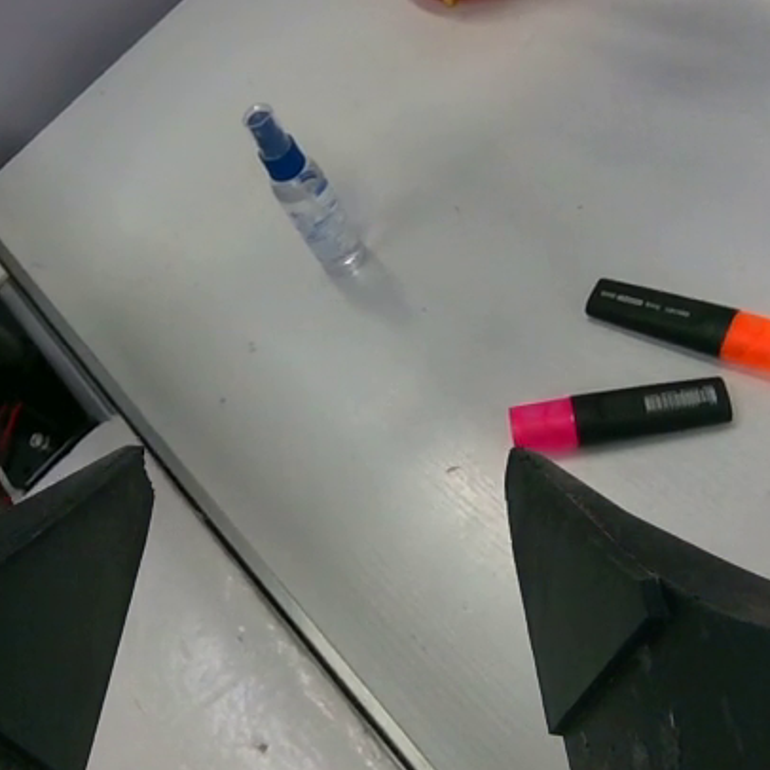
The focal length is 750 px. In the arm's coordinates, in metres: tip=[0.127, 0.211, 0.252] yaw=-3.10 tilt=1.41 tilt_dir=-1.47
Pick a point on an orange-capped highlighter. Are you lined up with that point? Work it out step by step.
Orange-capped highlighter: pixel (736, 336)
Where the gripper would land if it went straight down: (542, 656)
Gap right in the image ≈ 0.114 m
Gap up in the image ≈ 0.137 m
Image right, in the arm's axes = (cos(yaw), sin(yaw)) = (cos(-3.10), sin(-3.10)) = (-0.999, -0.042)
Image up, in the arm's axes = (-sin(yaw), cos(yaw)) = (0.042, -0.999)
Move = gap right × image right + gap up × image up = 0.114 × (-0.999, -0.042) + 0.137 × (0.042, -0.999) = (-0.108, -0.142) m
Target = tip + move = (0.127, 0.211) + (-0.108, -0.142) = (0.019, 0.069) m
Distance to move = √((-0.108)² + (-0.142)²) = 0.178 m
Lined up (within 0.02 m)? 0.178 ≥ 0.02, so no
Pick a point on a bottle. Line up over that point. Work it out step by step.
Bottle: pixel (302, 186)
Where the gripper would land if it went straight down: (542, 656)
Gap right in the image ≈ -0.089 m
Gap up in the image ≈ 0.246 m
Image right, in the arm's axes = (cos(yaw), sin(yaw)) = (cos(-3.10), sin(-3.10)) = (-0.999, -0.042)
Image up, in the arm's axes = (-sin(yaw), cos(yaw)) = (0.042, -0.999)
Move = gap right × image right + gap up × image up = -0.089 × (-0.999, -0.042) + 0.246 × (0.042, -0.999) = (0.099, -0.242) m
Target = tip + move = (0.127, 0.211) + (0.099, -0.242) = (0.226, -0.031) m
Distance to move = √(0.099² + (-0.242)²) = 0.261 m
Lined up before moving (within 0.02 m)? 0.261 ≥ 0.02, so no
